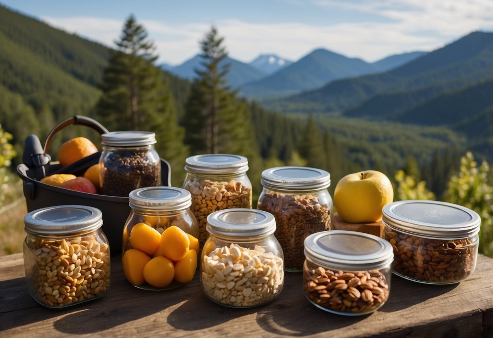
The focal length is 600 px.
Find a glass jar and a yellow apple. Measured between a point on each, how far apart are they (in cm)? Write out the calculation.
Glass jar: at (296, 206), depth ≈ 74.0 cm
Yellow apple: at (363, 196), depth ≈ 80.1 cm
Offset in the image plane ≈ 9.4 cm
Depth offset = 80.1 − 74.0 = 6.1 cm
Distance = √(offset in the image plane² + depth offset²) = √(9.4² + 6.1²) = 11.2 cm
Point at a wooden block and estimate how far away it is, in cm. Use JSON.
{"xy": [358, 226], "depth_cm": 80.5}
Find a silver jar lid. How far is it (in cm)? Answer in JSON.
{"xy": [432, 219], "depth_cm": 72.7}
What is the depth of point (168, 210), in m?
0.702
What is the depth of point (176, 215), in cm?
71.4
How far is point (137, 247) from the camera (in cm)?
70.4
